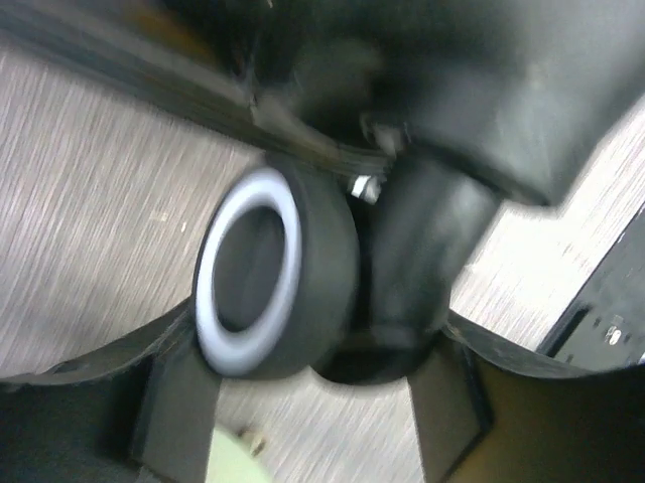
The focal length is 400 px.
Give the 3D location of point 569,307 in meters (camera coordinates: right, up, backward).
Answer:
(0.217, -0.056, -0.346)

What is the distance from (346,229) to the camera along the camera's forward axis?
0.097m

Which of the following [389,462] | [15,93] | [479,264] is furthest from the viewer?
[389,462]

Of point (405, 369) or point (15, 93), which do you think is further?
point (15, 93)

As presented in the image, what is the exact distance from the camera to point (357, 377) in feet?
0.342

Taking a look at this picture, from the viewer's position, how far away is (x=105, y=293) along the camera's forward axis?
0.278 m

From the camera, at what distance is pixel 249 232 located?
0.355 ft

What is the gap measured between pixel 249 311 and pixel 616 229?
1.158 feet

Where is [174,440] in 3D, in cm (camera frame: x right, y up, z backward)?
(-3.4, -4.5, -9.0)

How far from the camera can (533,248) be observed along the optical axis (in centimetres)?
32.2

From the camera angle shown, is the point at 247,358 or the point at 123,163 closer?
the point at 247,358

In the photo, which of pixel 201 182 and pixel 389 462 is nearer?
pixel 201 182

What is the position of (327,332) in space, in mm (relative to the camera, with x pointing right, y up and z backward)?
(1, -21, -92)

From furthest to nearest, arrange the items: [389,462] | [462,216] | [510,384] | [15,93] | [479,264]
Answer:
1. [389,462]
2. [479,264]
3. [15,93]
4. [462,216]
5. [510,384]

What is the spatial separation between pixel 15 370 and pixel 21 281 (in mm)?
72

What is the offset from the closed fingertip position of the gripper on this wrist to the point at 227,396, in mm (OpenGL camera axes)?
(-74, -106, -169)

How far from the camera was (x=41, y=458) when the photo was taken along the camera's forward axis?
2.05 inches

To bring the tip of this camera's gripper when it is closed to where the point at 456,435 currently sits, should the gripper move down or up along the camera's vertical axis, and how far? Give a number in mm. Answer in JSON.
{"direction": "down", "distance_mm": 25}

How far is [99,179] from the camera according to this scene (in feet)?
0.837

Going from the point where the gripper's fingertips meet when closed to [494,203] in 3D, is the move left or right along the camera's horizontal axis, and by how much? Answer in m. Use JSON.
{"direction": "right", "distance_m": 0.042}

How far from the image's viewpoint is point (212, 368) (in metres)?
0.108

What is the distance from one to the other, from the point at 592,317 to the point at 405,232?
34.5 cm

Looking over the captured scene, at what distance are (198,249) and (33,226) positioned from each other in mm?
105

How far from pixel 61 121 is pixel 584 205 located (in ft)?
1.259

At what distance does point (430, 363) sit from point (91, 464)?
8.0cm

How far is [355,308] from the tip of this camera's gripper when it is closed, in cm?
5.2

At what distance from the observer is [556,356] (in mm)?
351
